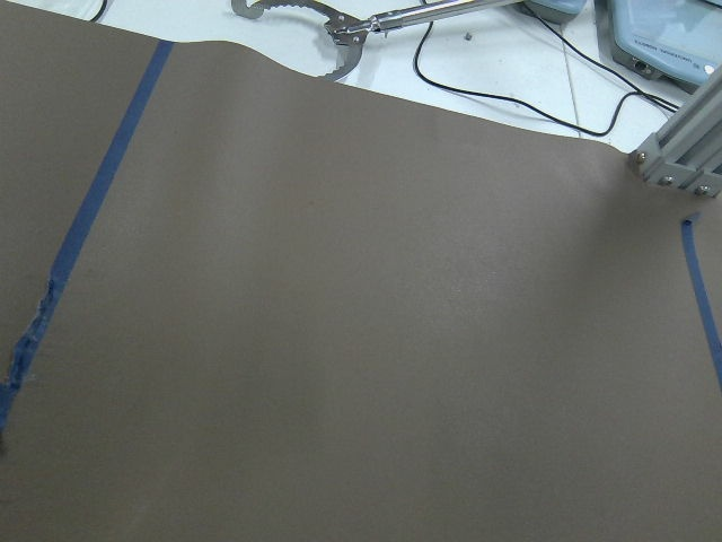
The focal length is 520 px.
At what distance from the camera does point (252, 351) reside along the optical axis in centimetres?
27.4

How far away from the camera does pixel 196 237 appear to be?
0.986 feet

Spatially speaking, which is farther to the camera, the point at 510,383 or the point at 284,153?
the point at 284,153

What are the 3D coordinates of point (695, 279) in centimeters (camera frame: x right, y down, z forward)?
(23.8, 0.4, 37.4)

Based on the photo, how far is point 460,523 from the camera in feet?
0.829

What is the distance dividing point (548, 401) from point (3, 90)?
1.234ft

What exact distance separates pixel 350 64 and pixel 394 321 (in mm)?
358

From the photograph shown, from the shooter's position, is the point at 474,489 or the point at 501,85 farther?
the point at 501,85

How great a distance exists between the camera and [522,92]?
0.615 m

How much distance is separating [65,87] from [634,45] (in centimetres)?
66.4

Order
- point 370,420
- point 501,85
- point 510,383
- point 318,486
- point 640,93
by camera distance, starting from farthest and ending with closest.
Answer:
point 640,93 → point 501,85 → point 510,383 → point 370,420 → point 318,486

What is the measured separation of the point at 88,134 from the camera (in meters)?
0.319

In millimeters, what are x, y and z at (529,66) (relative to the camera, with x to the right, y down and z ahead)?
(206, -255, 644)

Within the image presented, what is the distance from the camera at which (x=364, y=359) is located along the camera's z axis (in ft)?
0.937

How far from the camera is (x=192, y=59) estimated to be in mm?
371

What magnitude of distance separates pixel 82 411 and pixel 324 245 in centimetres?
15.3

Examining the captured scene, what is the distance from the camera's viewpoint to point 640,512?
276 mm

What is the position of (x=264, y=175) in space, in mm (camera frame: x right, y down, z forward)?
(-62, -63, 334)

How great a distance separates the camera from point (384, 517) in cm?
24.7

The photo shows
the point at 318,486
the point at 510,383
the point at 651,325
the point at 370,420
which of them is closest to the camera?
the point at 318,486

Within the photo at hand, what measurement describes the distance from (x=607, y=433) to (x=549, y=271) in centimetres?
10.6

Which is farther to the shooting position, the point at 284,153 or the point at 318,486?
the point at 284,153

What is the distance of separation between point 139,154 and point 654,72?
0.661m
